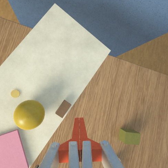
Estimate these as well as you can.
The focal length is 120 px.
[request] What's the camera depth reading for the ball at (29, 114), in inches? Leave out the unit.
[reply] 9.3
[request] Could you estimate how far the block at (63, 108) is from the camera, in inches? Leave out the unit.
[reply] 11.9
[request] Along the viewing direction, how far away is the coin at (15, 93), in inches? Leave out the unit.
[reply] 11.3
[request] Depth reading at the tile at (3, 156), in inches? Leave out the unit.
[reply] 10.7
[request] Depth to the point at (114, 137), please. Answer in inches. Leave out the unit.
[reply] 14.1
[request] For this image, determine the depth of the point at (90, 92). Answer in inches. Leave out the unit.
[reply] 13.4
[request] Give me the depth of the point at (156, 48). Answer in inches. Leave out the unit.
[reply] 51.5
